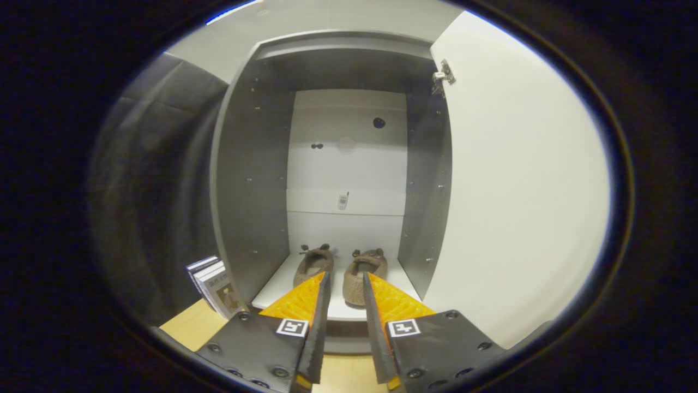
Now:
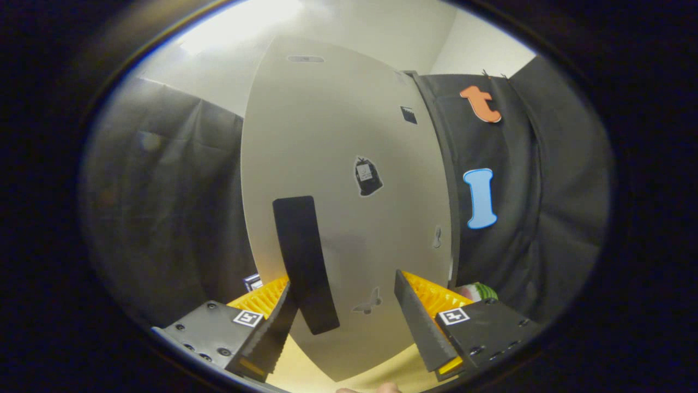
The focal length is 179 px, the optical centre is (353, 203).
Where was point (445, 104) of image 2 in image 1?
hidden
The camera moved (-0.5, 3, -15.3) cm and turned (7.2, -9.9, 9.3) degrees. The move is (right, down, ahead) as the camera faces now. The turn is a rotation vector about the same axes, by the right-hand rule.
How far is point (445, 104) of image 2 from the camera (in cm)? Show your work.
Same point in image 1: hidden, so can't triangulate
Depth ≈ 74.2 cm
